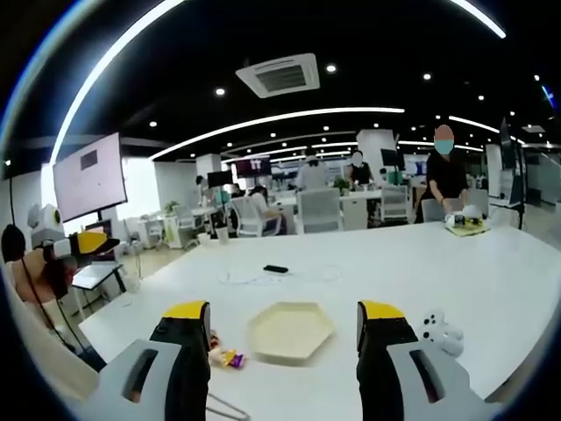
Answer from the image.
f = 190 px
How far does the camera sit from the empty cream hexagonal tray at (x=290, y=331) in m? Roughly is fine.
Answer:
0.4 m
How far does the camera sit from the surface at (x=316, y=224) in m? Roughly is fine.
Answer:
2.0 m
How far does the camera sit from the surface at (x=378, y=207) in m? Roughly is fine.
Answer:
3.0 m
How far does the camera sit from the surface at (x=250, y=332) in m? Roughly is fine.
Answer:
0.4 m
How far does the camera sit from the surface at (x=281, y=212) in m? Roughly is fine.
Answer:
2.6 m
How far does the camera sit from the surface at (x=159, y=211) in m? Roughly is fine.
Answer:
4.2 m
